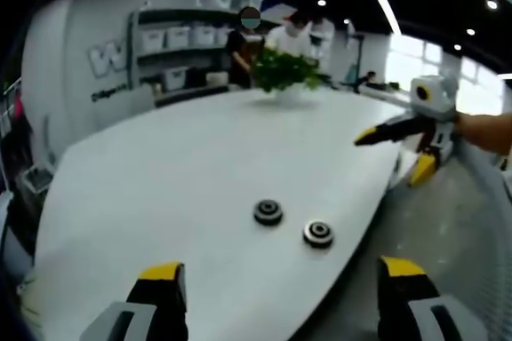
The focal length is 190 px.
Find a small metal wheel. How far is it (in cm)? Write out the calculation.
Position in the image: (268, 213)
Opposite edges: (253, 213), (282, 213)
Span in the image = 282 − 253 = 29 px
Real span ≈ 4.2 cm
Depth = focal length × real span ÷ span in the image = 190 × 4.2 ÷ 29 = 27.5 cm
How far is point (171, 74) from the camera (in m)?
1.815
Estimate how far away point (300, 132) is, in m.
0.597
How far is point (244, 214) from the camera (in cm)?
29.0
